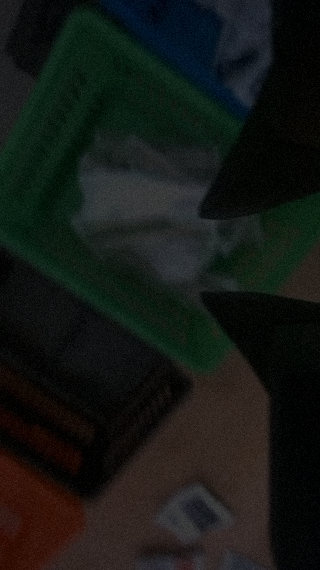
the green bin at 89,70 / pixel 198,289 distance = 13.1 centimetres
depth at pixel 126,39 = 12.6 centimetres
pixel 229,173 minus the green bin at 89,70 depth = -6.8 centimetres
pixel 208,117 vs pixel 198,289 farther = Pixel 198,289
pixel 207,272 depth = 18.0 centimetres
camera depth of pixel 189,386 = 16.1 centimetres
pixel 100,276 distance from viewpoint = 17.2 centimetres
